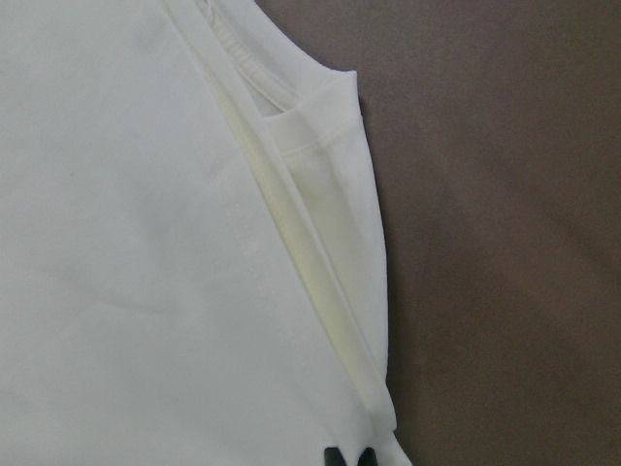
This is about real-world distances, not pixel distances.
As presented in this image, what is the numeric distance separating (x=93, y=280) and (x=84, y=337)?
0.030 metres

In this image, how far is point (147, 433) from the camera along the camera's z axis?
21.8 cm

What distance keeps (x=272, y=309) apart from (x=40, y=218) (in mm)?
148

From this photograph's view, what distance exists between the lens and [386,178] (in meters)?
0.201

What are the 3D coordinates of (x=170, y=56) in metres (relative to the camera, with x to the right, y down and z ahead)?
(-0.075, -0.093, 0.238)

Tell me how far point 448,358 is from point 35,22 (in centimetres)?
29.8

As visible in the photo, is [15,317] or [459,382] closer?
[459,382]

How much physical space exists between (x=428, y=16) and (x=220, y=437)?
0.215 metres

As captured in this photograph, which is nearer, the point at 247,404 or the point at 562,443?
the point at 562,443

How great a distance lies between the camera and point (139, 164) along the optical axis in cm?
23.7

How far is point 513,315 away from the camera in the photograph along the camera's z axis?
18.1 centimetres

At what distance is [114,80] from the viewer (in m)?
0.247

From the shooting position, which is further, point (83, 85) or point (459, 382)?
point (83, 85)

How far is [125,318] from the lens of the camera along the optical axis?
0.752ft

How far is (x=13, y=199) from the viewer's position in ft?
0.845

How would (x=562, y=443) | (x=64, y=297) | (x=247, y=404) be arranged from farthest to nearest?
(x=64, y=297)
(x=247, y=404)
(x=562, y=443)

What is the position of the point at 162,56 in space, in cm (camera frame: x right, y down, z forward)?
(-8.0, -9.3, 24.0)

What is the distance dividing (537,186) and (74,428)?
0.819ft

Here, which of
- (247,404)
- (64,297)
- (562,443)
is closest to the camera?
(562,443)

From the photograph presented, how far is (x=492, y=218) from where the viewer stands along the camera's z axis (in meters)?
0.188

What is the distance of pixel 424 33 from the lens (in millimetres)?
203

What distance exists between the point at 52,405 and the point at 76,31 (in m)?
0.208

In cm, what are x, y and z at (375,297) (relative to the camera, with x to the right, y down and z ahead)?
(2.7, 2.8, 19.3)
